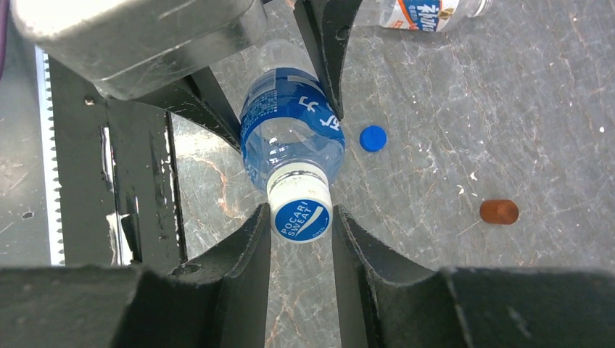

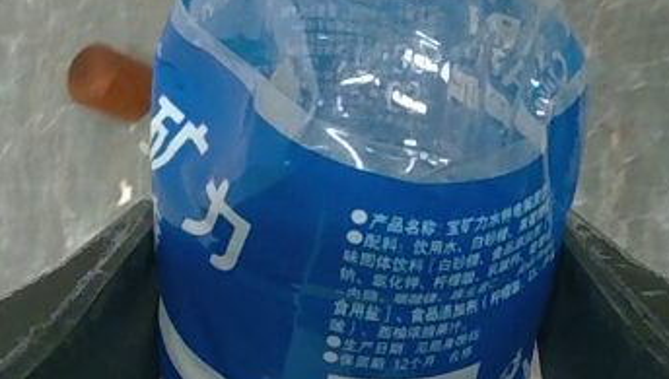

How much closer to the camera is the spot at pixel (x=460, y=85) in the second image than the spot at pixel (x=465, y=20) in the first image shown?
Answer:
0.312 meters
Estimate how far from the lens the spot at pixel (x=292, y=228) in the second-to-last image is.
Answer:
0.141 meters
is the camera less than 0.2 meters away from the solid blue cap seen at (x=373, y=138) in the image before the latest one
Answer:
nope
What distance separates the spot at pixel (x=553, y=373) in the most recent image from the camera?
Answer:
0.132 meters
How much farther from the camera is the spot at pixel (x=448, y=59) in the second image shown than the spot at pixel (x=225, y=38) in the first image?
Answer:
0.030 meters
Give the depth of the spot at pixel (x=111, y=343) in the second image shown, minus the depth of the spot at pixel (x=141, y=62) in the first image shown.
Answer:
0.045 meters
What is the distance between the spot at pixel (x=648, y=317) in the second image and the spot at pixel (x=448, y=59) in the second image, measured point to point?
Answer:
0.037 meters
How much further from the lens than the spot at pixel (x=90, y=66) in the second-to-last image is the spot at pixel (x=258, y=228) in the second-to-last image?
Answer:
0.048 meters
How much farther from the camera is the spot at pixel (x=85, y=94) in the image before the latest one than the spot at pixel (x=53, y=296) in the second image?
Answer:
0.233 meters
